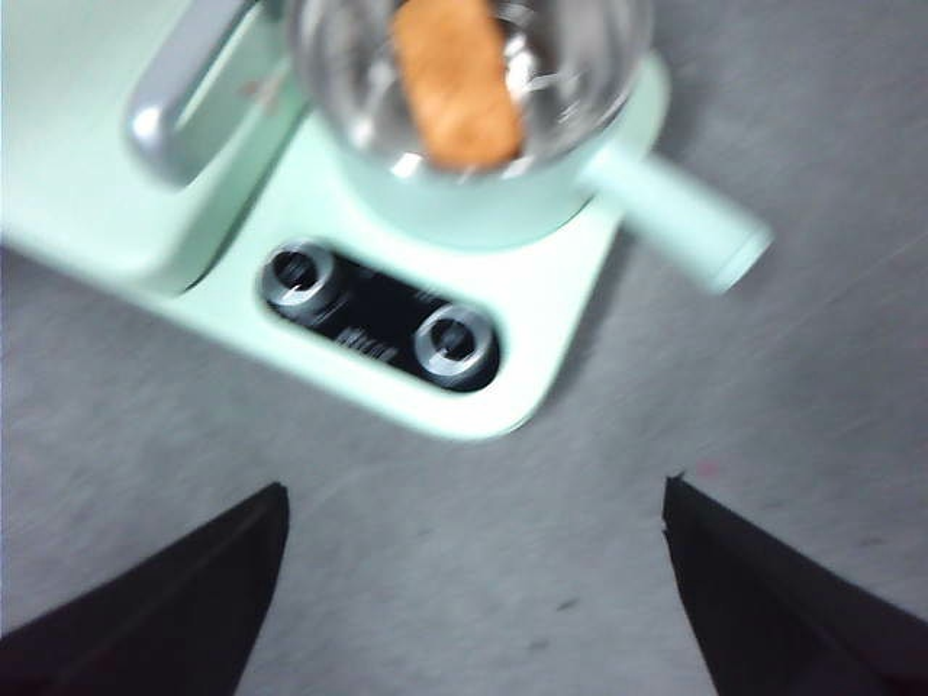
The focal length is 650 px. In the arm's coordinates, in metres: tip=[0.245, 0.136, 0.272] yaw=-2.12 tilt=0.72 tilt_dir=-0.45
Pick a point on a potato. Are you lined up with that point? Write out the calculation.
Potato: at (457, 77)
Where the gripper would land if lowered vertically: (510, 557)
Gap right in the image ~ -0.018 m
Gap up in the image ~ 0.189 m
Image right, in the arm's axes = (cos(yaw), sin(yaw)) = (cos(-2.12), sin(-2.12)) = (-0.522, -0.853)
Image up, in the arm's axes = (-sin(yaw), cos(yaw)) = (0.853, -0.522)
Move = gap right * image right + gap up * image up = -0.018 * (-0.522, -0.853) + 0.189 * (0.853, -0.522) = (0.171, -0.083) m
Goal = tip + move = (0.245, 0.136) + (0.171, -0.083) = (0.416, 0.053) m
Length of the move = sqrt(0.171**2 + (-0.083)**2) = 0.190 m
Lined up (within 0.02 m)? 0.190 >= 0.02, so no
